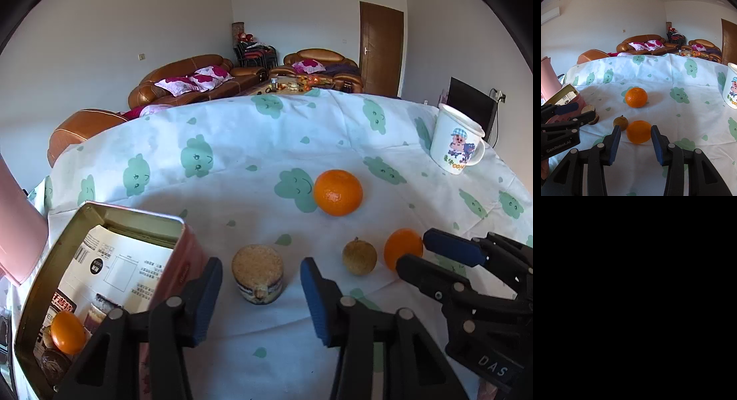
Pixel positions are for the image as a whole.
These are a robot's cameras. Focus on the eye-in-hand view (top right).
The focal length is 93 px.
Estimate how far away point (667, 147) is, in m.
0.070
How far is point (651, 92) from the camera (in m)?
0.227
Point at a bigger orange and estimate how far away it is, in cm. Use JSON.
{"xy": [636, 97], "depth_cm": 17.9}
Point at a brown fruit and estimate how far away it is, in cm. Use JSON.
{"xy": [621, 123], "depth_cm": 14.9}
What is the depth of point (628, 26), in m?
2.109
